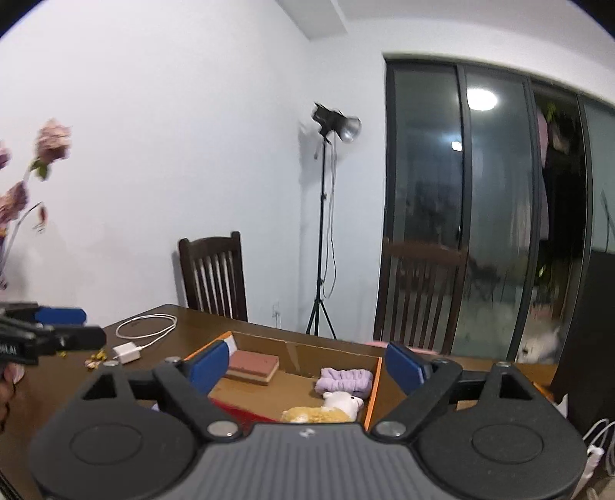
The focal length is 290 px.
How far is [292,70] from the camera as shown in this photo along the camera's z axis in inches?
62.75

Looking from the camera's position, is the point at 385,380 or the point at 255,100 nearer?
the point at 385,380

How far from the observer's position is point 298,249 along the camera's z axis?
2105mm

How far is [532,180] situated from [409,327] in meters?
1.467

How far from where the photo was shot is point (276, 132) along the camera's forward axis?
156.4cm

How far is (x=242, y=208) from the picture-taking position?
1375mm

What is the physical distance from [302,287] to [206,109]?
4.841 ft

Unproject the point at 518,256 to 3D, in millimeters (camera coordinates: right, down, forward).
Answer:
(1530, -156, 1674)

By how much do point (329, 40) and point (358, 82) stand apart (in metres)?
0.494

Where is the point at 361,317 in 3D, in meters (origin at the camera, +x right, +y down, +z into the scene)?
(0.391, 0.288, 2.077)

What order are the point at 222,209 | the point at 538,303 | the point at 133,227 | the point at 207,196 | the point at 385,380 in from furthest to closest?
the point at 538,303, the point at 222,209, the point at 207,196, the point at 133,227, the point at 385,380

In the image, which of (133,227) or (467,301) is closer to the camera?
(133,227)

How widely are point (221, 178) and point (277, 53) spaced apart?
3.291 ft

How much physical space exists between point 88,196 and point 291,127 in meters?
1.472

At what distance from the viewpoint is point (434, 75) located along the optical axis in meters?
1.603

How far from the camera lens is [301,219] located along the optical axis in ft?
6.793

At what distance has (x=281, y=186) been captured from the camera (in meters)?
1.735

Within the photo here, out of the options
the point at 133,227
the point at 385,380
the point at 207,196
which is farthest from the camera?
the point at 207,196

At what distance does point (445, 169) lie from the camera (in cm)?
177.0

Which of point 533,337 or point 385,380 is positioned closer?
point 385,380

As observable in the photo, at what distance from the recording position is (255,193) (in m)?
1.458

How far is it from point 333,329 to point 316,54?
219.8 centimetres

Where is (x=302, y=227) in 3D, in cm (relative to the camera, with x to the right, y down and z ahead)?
(-4.9, -36.9, 208.4)
